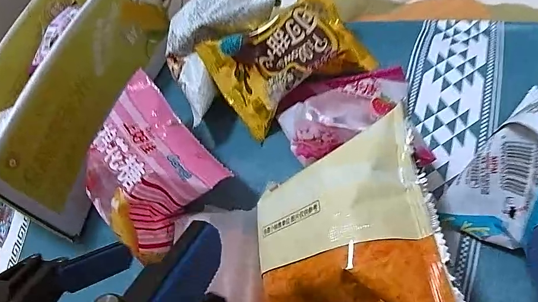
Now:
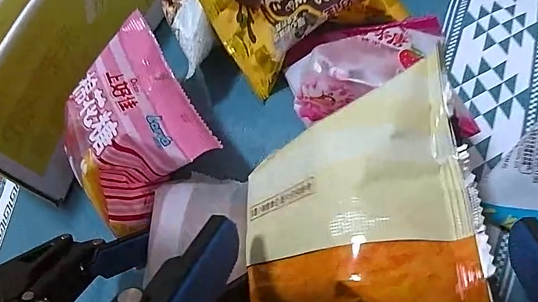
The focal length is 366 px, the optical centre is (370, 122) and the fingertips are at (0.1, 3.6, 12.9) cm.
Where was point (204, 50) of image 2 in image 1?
[208, 102]
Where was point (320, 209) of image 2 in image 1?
[323, 222]
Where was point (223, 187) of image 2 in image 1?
[233, 215]
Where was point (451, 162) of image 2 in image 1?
[413, 185]
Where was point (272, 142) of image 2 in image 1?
[271, 176]
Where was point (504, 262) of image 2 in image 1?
[468, 258]
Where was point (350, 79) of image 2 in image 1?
[335, 124]
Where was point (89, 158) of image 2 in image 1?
[120, 195]
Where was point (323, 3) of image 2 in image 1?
[307, 60]
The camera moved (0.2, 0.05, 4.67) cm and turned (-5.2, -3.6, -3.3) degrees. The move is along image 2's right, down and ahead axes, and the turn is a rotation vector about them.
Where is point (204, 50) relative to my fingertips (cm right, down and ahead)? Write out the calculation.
Match in image 1: (208, 102)
Lens distortion: large, but it mostly cancels out here
Without the rotation = (208, 102) rotated by (5.2, 3.6, 3.3) degrees = (236, 61)
Shift in x = 236 - 204 = 32 px
Pixels from centre = 236 - 370 = -134 px
Depth = (focal length * move right - pixels from centre * move ahead) / shift = (366 * 0.2 - (-134) * 4.67) / 32 = (73.2 - (-625.78)) / 32 = 698.98 / 32 = 21.8 cm
Right of the camera ≈ -10.8 cm
Down from the camera ≈ -4.7 cm
Offset = (right, down, depth) - fingertips = (-10.8, -4.7, 21.8) - (0.1, 3.6, 12.9) = (-10.9, -8.3, 8.9) cm
Between the fingers? no
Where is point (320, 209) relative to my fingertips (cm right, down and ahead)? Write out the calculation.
Match in image 1: (323, 222)
Lens distortion: too large to triangulate
Depth ≈ 10.6 cm
Right of the camera = (x - centre x) * depth / focal length = (320 - 370) * 10.6 / 366 = -1.4 cm
Down from the camera = (y - centre y) * depth / focal length = (209 - 122) * 10.6 / 366 = 2.5 cm
Offset = (right, down, depth) - fingertips = (-1.4, 2.5, 10.6) - (0.1, 3.6, 12.9) = (-1.5, -1.1, -2.3) cm
Between the fingers? maybe
